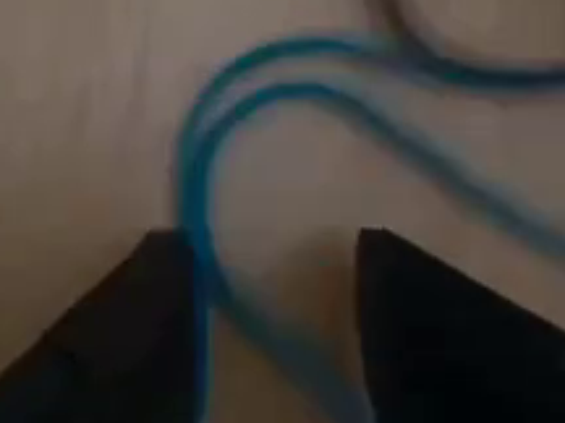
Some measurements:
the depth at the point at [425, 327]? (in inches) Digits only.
3.5

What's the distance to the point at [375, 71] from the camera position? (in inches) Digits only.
4.4

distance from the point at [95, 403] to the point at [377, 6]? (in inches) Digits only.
2.7

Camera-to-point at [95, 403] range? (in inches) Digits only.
2.5

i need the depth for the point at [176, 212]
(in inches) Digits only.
4.1

